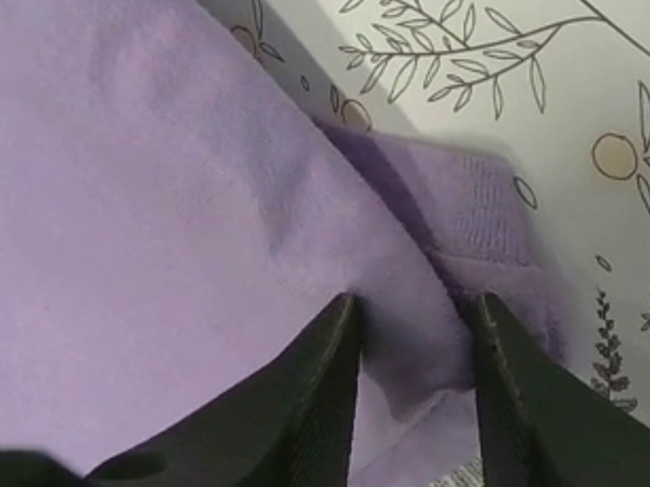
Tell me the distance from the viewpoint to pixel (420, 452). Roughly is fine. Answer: 7 inches
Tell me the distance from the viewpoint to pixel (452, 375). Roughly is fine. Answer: 6 inches
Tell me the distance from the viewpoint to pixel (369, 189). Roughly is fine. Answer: 6 inches
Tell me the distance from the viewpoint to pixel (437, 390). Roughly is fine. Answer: 6 inches
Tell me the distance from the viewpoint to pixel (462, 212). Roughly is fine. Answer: 6 inches
